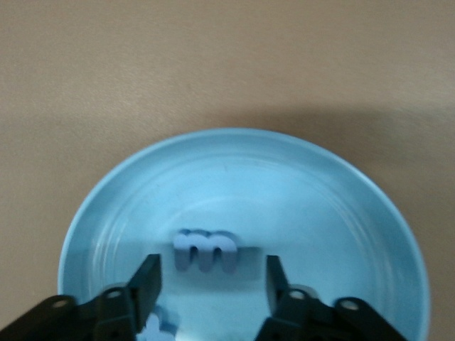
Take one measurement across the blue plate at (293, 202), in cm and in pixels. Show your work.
Actual span ≈ 17.7 cm
Edge pixels: (67, 234), (411, 234)
Span in pixels = 411 - 67 = 344 px
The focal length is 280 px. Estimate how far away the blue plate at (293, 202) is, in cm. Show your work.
Distance = focal length * actual span / span in pixels = 280 * 17.7 / 344 = 14.4 cm
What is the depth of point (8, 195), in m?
0.177
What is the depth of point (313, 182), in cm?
15.0
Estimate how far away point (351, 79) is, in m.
0.148
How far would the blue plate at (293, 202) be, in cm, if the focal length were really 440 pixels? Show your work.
Distance = focal length * actual span / span in pixels = 440 * 17.7 / 344 = 22.6 cm
